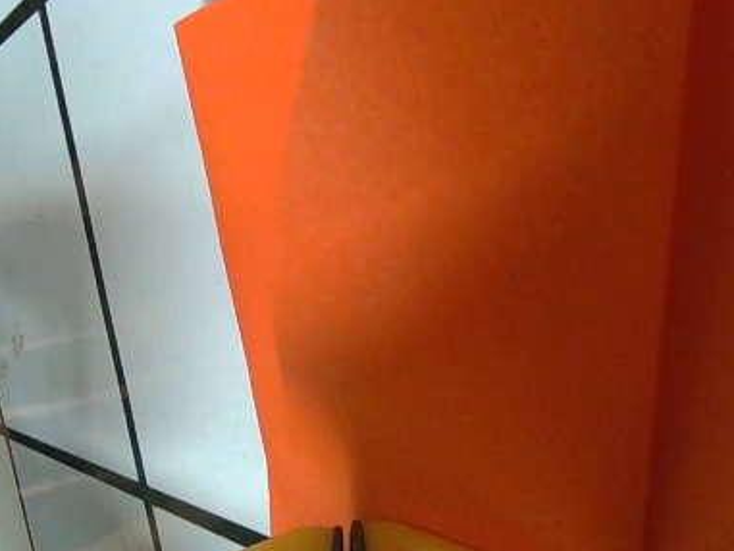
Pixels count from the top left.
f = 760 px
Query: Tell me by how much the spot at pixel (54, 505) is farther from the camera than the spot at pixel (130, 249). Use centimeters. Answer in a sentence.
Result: From the viewpoint, the spot at pixel (54, 505) is farther than the spot at pixel (130, 249) by approximately 6.9 centimetres.
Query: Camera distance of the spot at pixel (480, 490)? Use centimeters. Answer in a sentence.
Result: From the lens, the spot at pixel (480, 490) is about 7.9 centimetres away.
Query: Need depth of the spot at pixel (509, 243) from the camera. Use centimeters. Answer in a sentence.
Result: Looking through the camera, the spot at pixel (509, 243) is about 7.1 centimetres away.
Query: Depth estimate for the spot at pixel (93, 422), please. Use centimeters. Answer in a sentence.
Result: From the lens, the spot at pixel (93, 422) is about 16.8 centimetres away.
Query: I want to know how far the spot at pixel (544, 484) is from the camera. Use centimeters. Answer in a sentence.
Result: The estimated depth of the spot at pixel (544, 484) from the camera is 7.4 centimetres.
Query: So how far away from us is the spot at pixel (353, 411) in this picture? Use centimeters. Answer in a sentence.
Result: From the lens, the spot at pixel (353, 411) is about 9.0 centimetres away.
